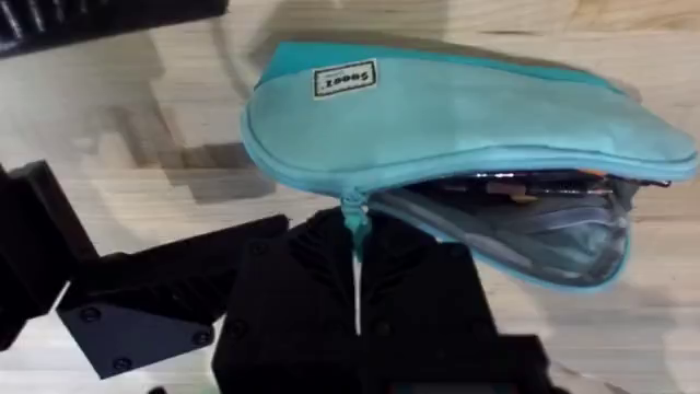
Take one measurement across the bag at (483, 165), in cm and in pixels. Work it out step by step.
Real size ≈ 22.9 cm
Edges: (241, 125), (635, 190)
Size in the image = √((635 - 241)² + (190 - 125)²) = 399 px
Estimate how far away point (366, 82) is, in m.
0.203
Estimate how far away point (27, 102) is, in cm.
26.3
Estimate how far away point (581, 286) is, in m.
0.212
